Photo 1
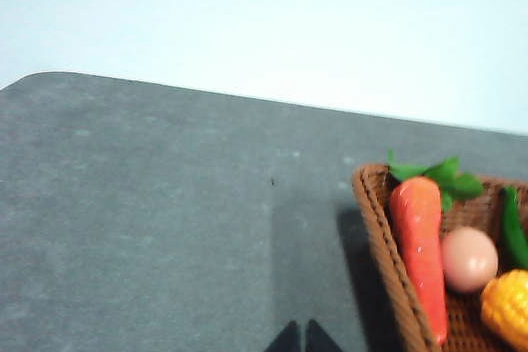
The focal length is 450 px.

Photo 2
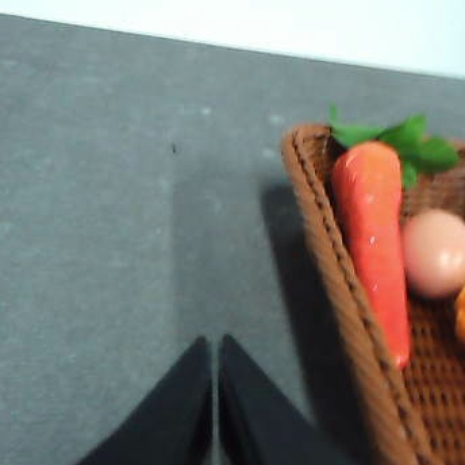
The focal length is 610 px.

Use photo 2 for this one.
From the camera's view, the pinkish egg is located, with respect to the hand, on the right.
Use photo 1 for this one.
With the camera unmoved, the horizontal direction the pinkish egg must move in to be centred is left.
